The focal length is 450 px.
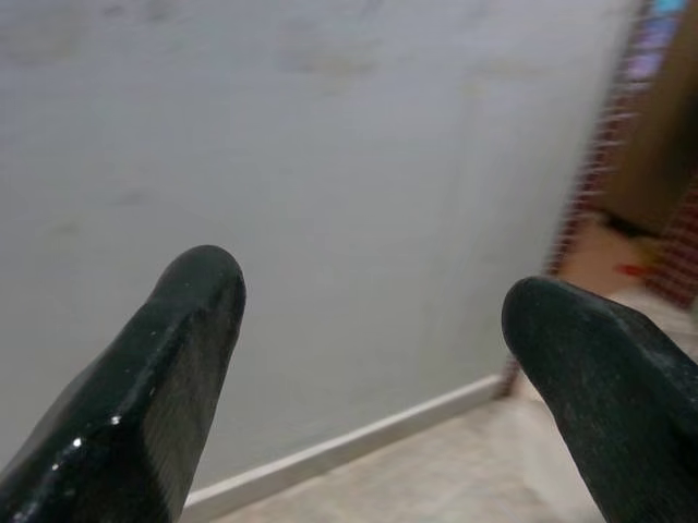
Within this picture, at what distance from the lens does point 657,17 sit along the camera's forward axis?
30.58 inches

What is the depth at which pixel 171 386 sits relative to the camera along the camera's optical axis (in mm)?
63

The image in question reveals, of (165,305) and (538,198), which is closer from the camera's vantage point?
(165,305)

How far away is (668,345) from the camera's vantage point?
68 millimetres

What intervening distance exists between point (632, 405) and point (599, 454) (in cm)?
1.4

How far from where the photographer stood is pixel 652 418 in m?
0.06

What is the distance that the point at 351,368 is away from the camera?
0.84 metres

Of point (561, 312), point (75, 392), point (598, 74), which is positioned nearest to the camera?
point (75, 392)

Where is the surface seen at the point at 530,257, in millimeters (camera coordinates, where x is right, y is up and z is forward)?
(384, -5, 945)

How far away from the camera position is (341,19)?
1.767 ft

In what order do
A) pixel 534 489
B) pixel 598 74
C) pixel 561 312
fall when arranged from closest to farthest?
pixel 561 312, pixel 598 74, pixel 534 489

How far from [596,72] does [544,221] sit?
0.950ft

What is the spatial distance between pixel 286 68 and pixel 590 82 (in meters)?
0.59

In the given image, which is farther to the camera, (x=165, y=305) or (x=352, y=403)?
(x=352, y=403)

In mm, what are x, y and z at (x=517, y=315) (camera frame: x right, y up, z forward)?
(38, -14, 100)

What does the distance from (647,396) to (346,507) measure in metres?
0.97

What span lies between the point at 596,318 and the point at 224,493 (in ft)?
2.99

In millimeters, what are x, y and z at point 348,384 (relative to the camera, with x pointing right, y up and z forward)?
(-6, -250, 858)

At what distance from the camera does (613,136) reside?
32.62 inches

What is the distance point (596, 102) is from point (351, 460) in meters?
0.89

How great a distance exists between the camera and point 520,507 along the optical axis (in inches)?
35.84

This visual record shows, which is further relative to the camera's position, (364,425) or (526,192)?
(364,425)

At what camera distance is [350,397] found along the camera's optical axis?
88.2 cm
